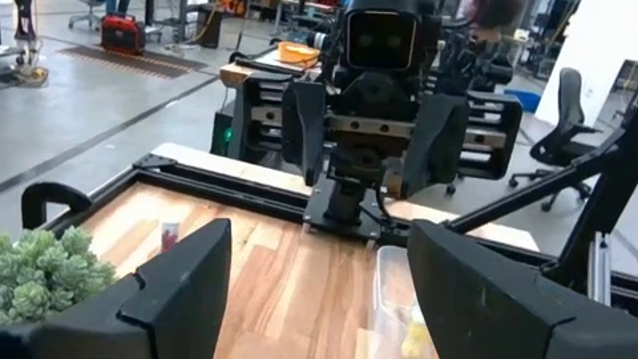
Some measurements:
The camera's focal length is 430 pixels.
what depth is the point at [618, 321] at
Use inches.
2.6 in from the camera.
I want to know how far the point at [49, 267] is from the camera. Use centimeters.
I'd estimate 32.1 cm.
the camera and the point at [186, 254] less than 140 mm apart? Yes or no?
yes
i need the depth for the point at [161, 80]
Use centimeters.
That's 421.7 cm.
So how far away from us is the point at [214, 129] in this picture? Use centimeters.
It's 220.1 cm away.
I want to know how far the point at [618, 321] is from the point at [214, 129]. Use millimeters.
approx 2233 mm
